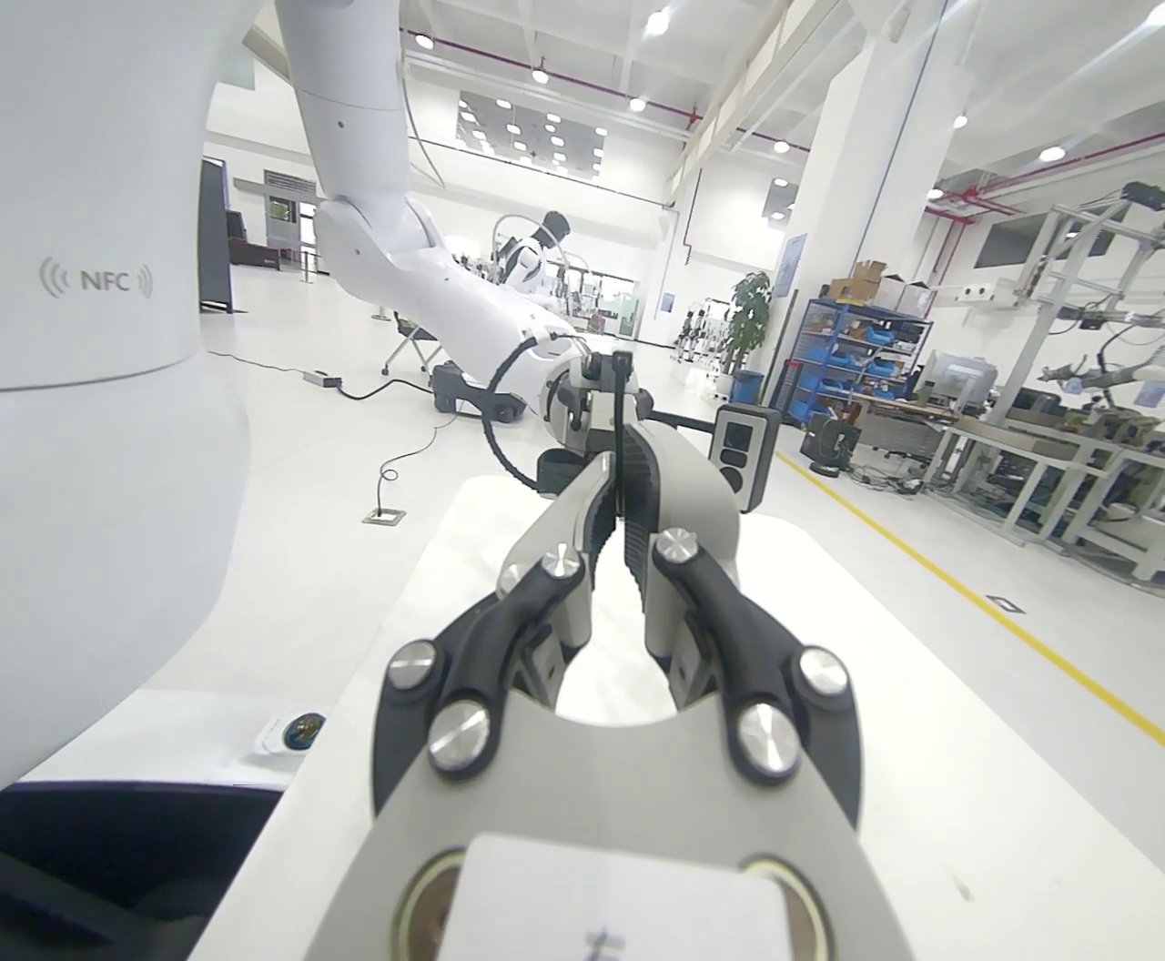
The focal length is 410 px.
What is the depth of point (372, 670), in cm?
30.8
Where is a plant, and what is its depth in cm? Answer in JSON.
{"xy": [750, 295], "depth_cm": 530.0}
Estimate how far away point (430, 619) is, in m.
0.364
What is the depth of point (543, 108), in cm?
604.6
